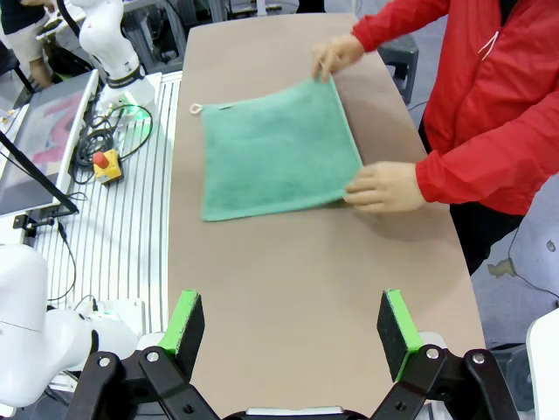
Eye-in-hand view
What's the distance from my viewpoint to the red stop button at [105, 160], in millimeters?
approximately 789 millimeters

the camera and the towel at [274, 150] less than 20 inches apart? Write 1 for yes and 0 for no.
0

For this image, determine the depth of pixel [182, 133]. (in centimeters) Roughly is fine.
approximately 74 centimeters

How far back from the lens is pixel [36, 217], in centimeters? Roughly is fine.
approximately 79 centimeters

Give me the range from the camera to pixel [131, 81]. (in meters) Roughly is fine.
approximately 0.87 meters

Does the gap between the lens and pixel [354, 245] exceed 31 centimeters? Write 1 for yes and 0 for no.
1

